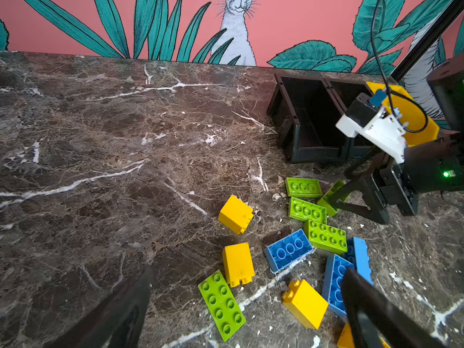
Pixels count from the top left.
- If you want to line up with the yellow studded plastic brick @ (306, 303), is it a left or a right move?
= right
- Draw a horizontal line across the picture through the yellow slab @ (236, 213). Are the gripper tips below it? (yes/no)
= Yes
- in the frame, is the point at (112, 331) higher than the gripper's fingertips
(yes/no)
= No
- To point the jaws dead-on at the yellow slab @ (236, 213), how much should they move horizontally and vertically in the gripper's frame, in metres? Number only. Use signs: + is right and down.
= (-0.01, 0.09)
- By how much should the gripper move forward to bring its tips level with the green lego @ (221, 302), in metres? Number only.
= 0.08
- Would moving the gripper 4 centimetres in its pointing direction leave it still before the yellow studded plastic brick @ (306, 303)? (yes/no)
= Yes
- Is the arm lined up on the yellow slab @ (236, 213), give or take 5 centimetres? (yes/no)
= No
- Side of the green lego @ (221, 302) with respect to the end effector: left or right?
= left
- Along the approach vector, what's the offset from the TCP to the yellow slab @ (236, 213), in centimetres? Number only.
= 16
